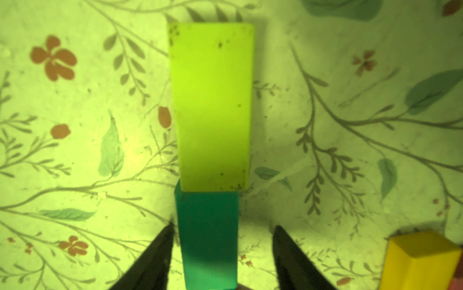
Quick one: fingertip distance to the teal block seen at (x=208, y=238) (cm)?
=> 2.0
